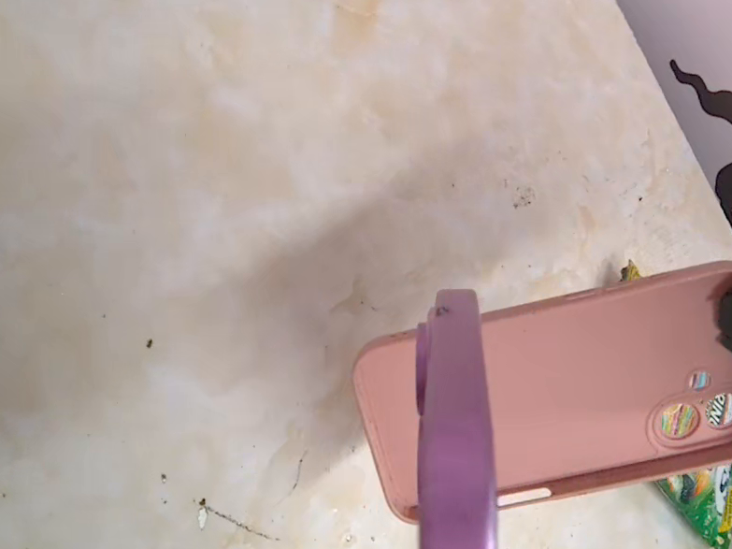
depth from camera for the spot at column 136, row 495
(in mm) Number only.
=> 248
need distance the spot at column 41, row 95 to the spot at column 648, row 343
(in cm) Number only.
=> 26.0
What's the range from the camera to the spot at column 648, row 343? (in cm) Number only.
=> 21.4
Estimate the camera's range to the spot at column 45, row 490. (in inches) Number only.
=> 9.3
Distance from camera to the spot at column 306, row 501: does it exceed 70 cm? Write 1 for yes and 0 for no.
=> 0
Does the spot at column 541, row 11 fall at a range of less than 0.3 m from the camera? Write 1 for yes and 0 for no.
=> 0
